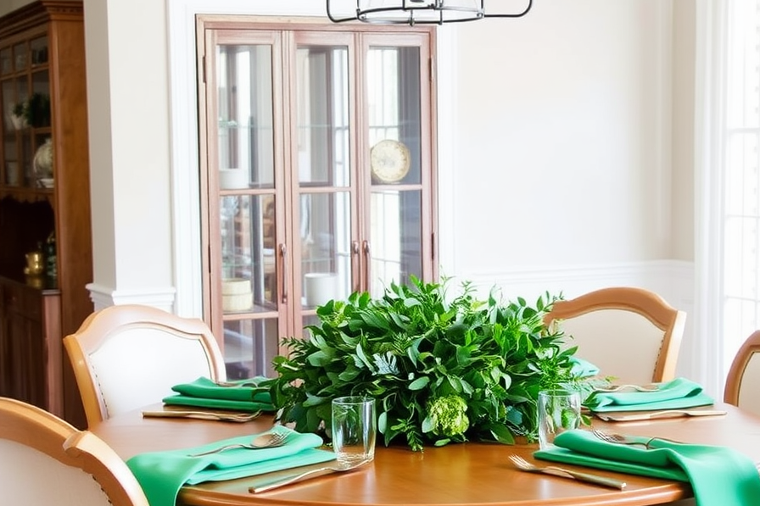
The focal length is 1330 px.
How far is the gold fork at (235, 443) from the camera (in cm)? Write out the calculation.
Endpoints: (192, 455), (292, 427)
Physical size ≈ 20.1 cm
Size in pixels = √((292 − 192)² + (455 − 427)²) = 104 px
Depth = focal length × physical size / size in pixels = 1330 × 20.1 / 104 = 257.0 cm
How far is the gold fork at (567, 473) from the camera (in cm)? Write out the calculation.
Endpoints: (510, 462), (625, 488)
Physical size ≈ 21.1 cm
Size in pixels = √((625 − 510)² + (488 − 462)²) = 118 px
Depth = focal length × physical size / size in pixels = 1330 × 21.1 / 118 = 237.8 cm
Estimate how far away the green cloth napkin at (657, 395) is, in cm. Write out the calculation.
Endpoints: (584, 404), (711, 397)
Physical size ≈ 28.9 cm
Size in pixels = √((711 − 584)² + (404 − 397)²) = 127 px
Depth = focal length × physical size / size in pixels = 1330 × 28.9 / 127 = 302.7 cm
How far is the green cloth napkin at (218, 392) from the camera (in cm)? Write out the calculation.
Endpoints: (162, 398), (273, 400)
Physical size ≈ 25.7 cm
Size in pixels = √((273 − 162)² + (400 − 398)²) = 111 px
Depth = focal length × physical size / size in pixels = 1330 × 25.7 / 111 = 307.9 cm
